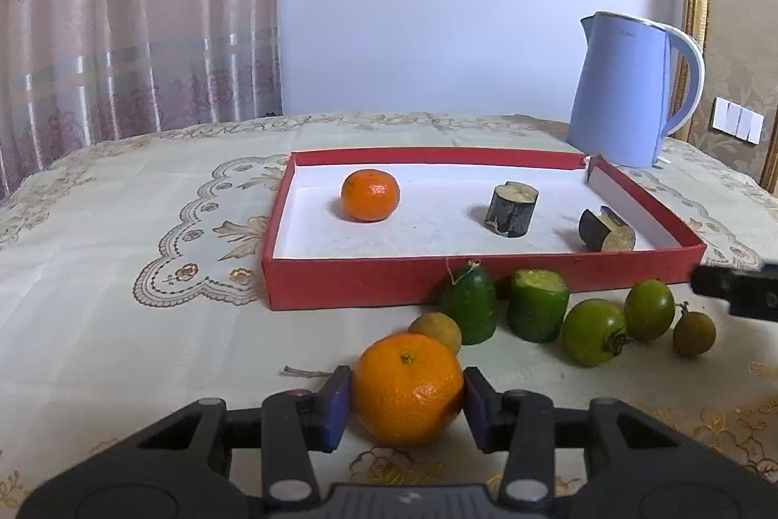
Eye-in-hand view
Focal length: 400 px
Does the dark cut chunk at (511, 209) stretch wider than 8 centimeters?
no

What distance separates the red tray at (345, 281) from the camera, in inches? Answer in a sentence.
The depth of the red tray at (345, 281) is 8.4 inches.

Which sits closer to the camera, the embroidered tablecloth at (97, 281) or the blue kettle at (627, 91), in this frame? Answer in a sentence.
Of the blue kettle at (627, 91) and the embroidered tablecloth at (97, 281), the one nearer the lens is the embroidered tablecloth.

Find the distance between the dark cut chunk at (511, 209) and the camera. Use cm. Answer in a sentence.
The z-distance from the camera to the dark cut chunk at (511, 209) is 29.2 centimeters.

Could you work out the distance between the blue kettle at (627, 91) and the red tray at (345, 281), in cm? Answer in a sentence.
distance from the blue kettle at (627, 91) to the red tray at (345, 281) is roughly 51.6 centimeters

